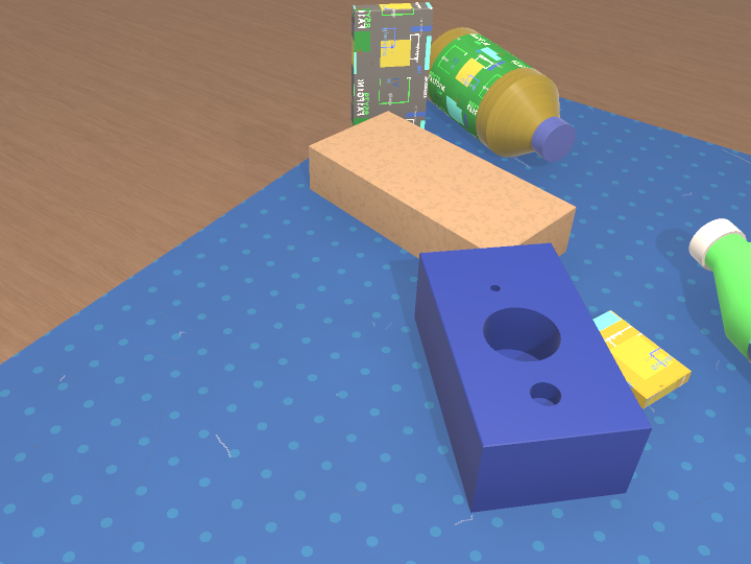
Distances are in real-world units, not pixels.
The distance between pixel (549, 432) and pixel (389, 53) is 13.8 in.
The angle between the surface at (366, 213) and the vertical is 0°.
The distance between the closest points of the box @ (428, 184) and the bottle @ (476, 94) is 1.6 in.
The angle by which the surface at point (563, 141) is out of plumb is 0°.
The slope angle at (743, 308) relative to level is 75°.
